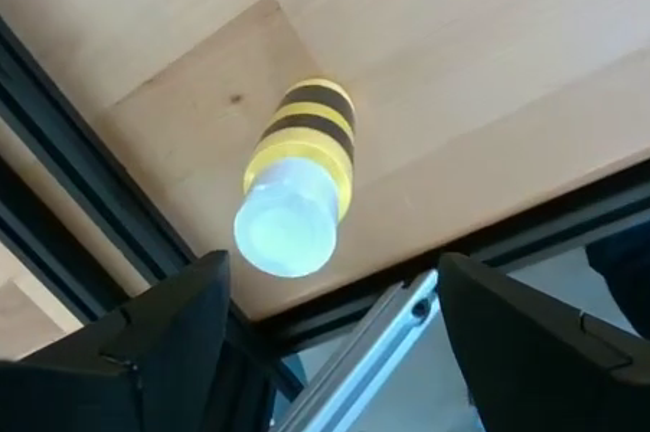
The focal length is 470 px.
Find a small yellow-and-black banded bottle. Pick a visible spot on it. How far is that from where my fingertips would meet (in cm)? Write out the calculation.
Where the fingertips would meet: pixel (332, 272), depth ≈ 11.0 cm
Small yellow-and-black banded bottle: pixel (296, 185), depth ≈ 12.1 cm
Ahead = object depth − fingertip depth = 12.1 − 11.0 = 1.1 cm
Right of the fingertips ≈ -0.8 cm
Down from the fingertips ≈ -2.0 cm
Straight-line distance = √(ahead² + right² + down²) = √(1.1² + (-0.8)² + (-2.0)²) = 2.4 cm
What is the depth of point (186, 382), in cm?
7.7
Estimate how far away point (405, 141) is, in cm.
20.7
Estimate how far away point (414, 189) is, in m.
0.218
